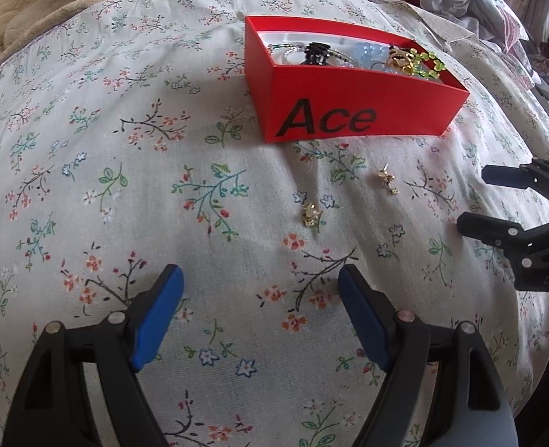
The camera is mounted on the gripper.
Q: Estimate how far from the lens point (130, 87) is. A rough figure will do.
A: approx. 17 cm
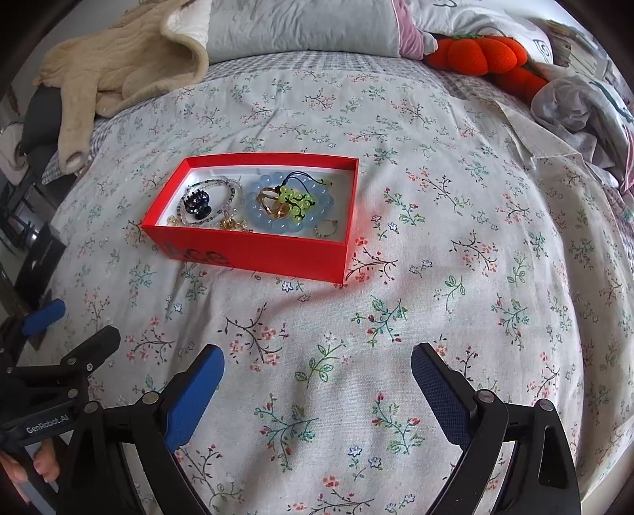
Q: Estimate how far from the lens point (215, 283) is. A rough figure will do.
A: approx. 20 cm
